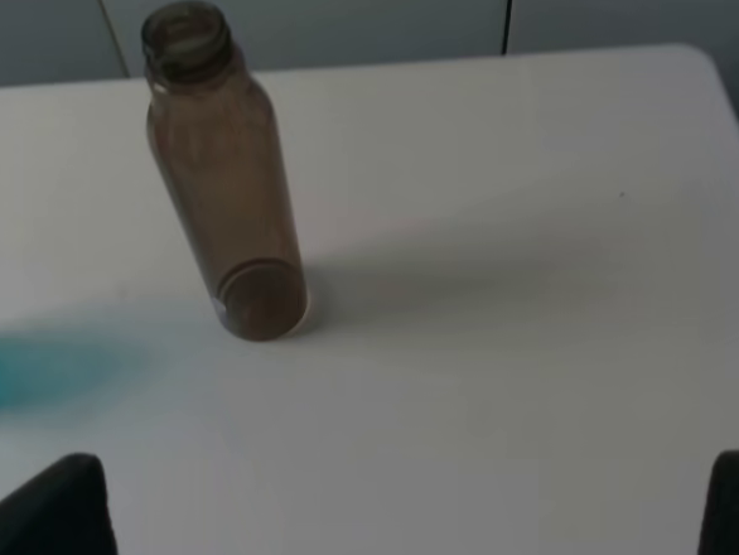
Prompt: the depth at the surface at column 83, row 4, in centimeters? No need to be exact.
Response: Approx. 76 cm.

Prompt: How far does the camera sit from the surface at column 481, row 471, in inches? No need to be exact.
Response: Approx. 18 in.

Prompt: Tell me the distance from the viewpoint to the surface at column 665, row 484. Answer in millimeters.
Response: Approx. 449 mm.

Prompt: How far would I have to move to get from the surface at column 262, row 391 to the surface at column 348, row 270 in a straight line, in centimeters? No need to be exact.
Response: Approx. 11 cm.

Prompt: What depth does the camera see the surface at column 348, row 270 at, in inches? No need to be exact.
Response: Approx. 22 in.

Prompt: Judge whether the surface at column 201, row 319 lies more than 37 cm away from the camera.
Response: Yes.

